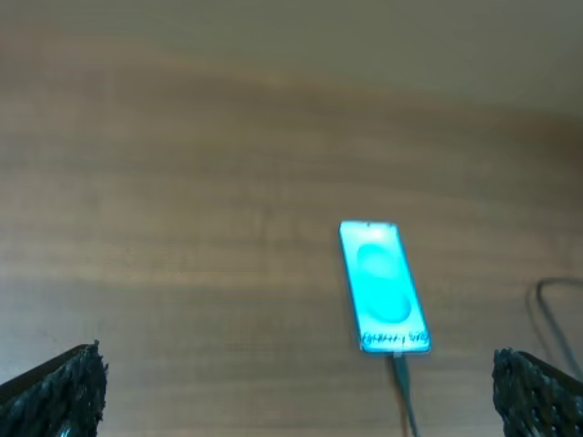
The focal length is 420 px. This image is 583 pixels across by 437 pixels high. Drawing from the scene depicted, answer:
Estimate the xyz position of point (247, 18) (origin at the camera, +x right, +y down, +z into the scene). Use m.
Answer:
(-0.061, -0.276, 0.581)

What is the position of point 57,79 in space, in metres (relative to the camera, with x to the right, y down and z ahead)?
(-0.285, -0.170, 0.520)

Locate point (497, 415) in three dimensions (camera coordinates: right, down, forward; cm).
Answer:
(18.2, 17.5, 35.8)

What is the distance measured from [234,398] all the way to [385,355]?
0.456 feet

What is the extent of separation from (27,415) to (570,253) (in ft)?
1.967

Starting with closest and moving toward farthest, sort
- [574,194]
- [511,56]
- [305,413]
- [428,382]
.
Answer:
[305,413], [428,382], [574,194], [511,56]

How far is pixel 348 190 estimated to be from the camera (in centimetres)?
50.3

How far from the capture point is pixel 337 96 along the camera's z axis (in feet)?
2.067

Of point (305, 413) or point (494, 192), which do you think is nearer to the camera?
point (305, 413)

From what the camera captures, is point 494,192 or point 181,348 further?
point 494,192

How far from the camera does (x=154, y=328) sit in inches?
13.66

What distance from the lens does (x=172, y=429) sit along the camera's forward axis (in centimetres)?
30.2

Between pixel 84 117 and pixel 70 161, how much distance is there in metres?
0.074

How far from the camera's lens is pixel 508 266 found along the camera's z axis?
47.9 cm

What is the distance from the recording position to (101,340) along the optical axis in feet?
1.088

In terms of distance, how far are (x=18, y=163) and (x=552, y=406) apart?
486 millimetres

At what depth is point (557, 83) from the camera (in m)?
0.706

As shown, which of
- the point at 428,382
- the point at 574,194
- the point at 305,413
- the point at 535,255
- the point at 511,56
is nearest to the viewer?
the point at 305,413

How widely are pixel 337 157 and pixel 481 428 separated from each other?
336 mm

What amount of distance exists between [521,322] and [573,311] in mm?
79

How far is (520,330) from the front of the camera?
0.422 metres

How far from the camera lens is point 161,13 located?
0.568 m
